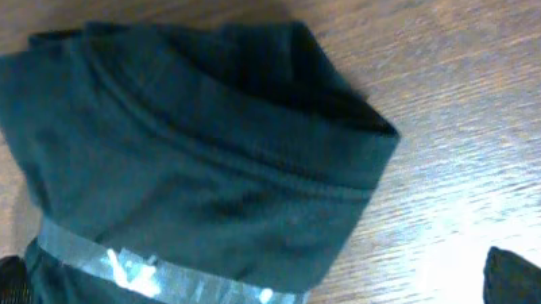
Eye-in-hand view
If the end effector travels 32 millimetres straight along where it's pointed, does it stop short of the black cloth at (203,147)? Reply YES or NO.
YES.
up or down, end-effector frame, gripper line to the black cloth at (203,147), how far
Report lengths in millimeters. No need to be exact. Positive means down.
-7
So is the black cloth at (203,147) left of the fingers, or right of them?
left
